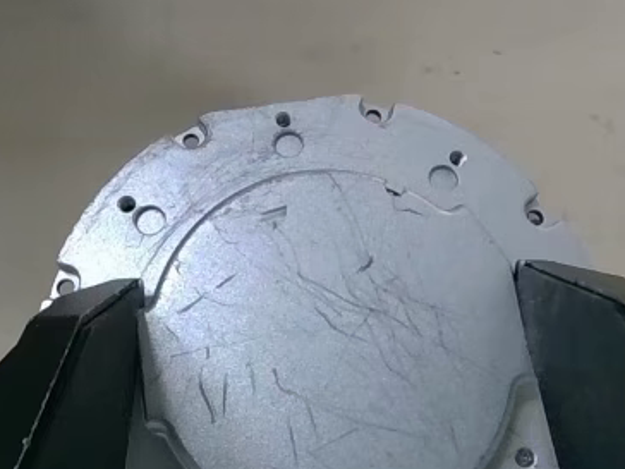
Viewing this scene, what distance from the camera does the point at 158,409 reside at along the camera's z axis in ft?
0.31

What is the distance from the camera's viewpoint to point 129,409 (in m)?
0.09

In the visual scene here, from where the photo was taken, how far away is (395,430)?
0.09 m

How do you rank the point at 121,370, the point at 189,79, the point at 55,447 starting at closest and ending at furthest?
the point at 55,447 → the point at 121,370 → the point at 189,79

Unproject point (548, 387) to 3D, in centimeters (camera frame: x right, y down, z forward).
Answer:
(3.2, 2.1, 9.5)

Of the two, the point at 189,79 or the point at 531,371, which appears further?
the point at 189,79

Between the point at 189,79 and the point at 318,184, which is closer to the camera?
the point at 318,184

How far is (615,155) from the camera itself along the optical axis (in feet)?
0.49

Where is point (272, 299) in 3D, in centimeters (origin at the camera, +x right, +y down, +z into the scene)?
(-0.6, 0.9, 9.9)

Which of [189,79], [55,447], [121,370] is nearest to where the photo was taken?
[55,447]

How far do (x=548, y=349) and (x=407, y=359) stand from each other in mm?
19

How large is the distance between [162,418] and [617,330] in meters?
0.06

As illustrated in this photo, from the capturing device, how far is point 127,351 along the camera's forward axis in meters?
0.09

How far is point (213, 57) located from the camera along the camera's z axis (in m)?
0.15

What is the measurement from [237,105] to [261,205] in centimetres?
4.9

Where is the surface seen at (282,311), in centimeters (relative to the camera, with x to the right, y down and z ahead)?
(-0.5, 1.1, 9.8)

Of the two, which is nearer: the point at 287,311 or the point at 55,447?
the point at 55,447

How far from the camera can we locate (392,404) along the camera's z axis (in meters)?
0.10

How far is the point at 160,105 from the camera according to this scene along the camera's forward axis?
0.14 m

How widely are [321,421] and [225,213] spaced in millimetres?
33

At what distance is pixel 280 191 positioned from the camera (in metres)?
0.10

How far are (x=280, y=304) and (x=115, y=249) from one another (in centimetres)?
2.7
